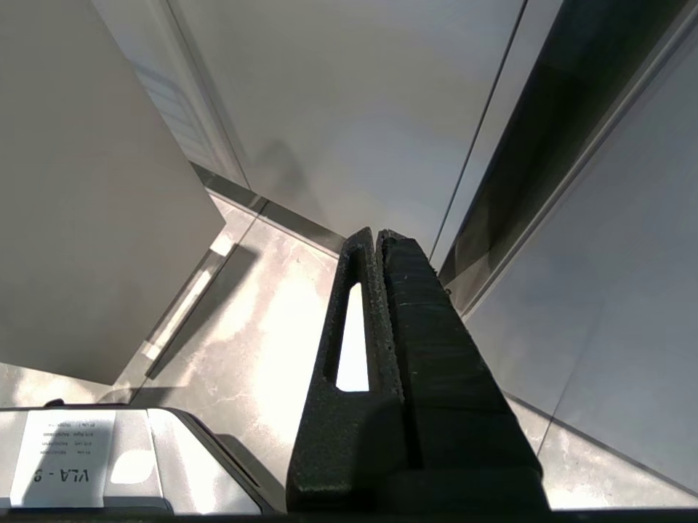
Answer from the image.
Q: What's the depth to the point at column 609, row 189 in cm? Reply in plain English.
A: About 27.9 centimeters.
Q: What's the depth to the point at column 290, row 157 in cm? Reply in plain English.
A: About 59.4 centimeters.
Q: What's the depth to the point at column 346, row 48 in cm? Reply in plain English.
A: About 37.6 centimeters.
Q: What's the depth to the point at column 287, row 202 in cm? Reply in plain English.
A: About 73.9 centimeters.
